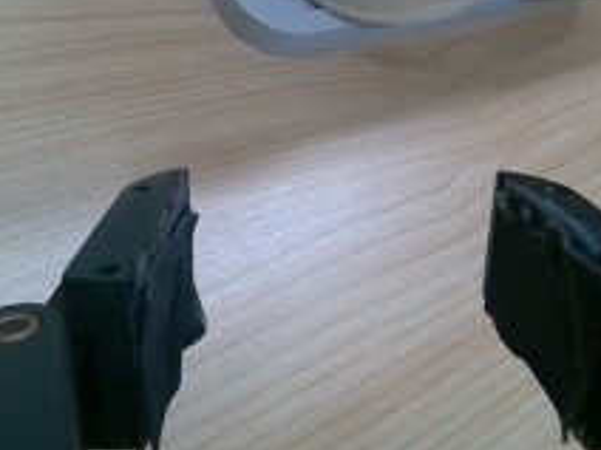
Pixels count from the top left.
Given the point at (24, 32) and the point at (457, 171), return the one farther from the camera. The point at (457, 171).
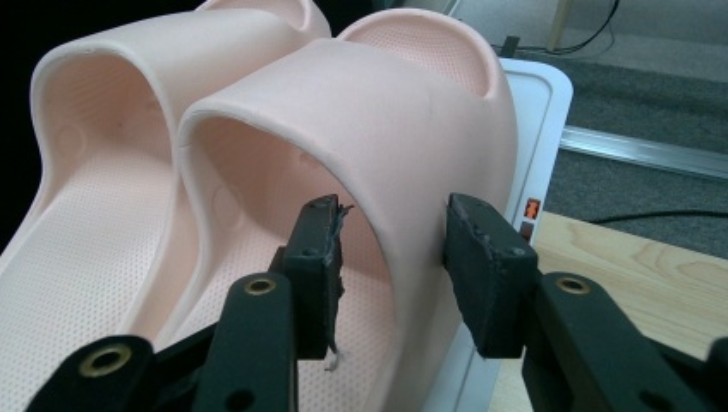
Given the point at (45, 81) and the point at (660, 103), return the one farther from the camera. The point at (660, 103).
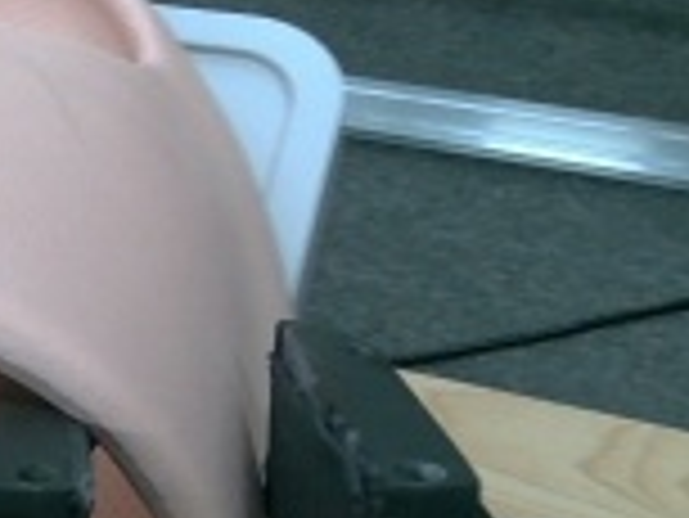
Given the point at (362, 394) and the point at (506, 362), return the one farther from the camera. The point at (506, 362).
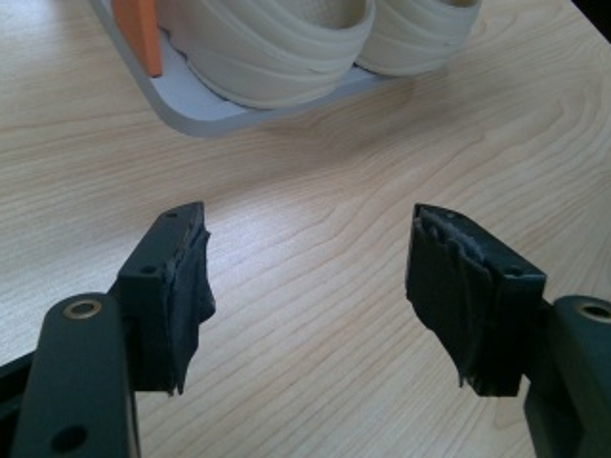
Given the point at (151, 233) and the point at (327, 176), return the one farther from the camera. The point at (327, 176).
